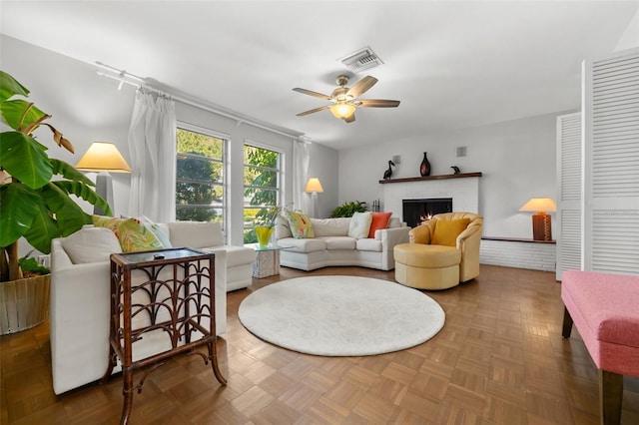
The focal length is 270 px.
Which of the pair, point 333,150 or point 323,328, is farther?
point 333,150

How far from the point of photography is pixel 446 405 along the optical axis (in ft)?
4.18

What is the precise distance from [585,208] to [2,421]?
3680mm

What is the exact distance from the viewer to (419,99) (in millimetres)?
3729

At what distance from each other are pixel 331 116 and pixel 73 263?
3845mm

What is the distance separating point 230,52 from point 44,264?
8.92 feet

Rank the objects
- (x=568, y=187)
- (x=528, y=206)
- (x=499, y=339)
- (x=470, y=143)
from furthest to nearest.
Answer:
1. (x=470, y=143)
2. (x=528, y=206)
3. (x=568, y=187)
4. (x=499, y=339)

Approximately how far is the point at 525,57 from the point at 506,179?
8.32 ft

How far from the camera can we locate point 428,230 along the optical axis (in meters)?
3.77

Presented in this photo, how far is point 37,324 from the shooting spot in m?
2.12

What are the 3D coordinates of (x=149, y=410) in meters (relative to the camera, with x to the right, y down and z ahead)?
(-0.80, 0.93, 1.25)

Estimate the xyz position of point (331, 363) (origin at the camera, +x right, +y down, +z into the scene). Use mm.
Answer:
(77, 927, 1632)

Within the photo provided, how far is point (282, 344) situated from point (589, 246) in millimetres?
2410

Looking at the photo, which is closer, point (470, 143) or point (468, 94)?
point (468, 94)

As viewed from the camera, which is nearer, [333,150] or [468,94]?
[468,94]

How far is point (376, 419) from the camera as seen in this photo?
3.92ft

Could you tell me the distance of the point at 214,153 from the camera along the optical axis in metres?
4.27

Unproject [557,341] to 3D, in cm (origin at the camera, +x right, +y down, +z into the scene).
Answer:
(169, 92, 189)

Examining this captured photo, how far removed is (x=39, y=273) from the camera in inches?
86.0

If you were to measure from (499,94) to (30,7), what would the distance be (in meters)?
4.90

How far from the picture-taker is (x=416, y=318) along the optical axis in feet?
7.36

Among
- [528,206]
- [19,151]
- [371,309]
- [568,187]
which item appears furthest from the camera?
[528,206]

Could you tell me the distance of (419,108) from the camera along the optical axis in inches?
160
